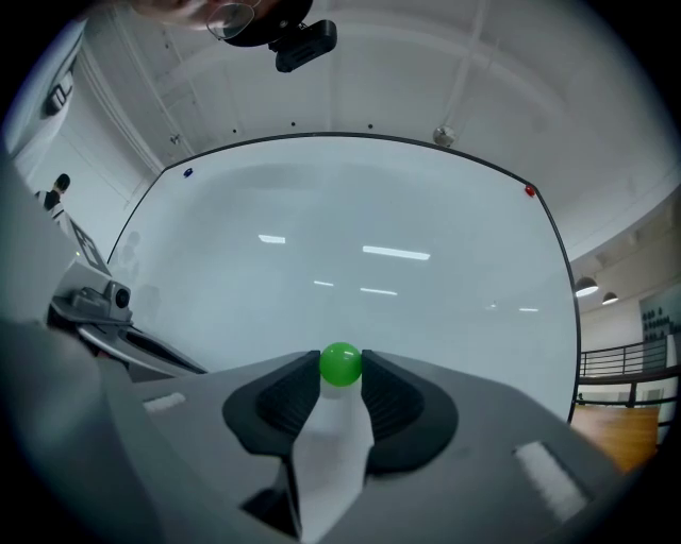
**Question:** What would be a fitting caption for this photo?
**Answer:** A robotic gripper holds a small green ball in front of a whiteboard.

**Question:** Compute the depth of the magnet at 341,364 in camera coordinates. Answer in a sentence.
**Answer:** The magnet at 341,364 sits 104 millimetres from the camera.

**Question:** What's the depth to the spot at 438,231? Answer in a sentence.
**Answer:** Looking through the camera, the spot at 438,231 is about 175 millimetres away.

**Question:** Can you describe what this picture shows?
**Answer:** A fisheye view shows black gripper fingers pinching a shiny green ball above a grey surface, with a large blank whiteboard behind and a bright room with a white ceiling around it.

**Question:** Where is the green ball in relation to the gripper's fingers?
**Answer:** The green ball is between the tips of the two black gripper fingers.

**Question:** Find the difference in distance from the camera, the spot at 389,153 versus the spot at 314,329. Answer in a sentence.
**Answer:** Along the depth axis, the spot at 389,153 lies beyond the spot at 314,329 by 98 millimetres.

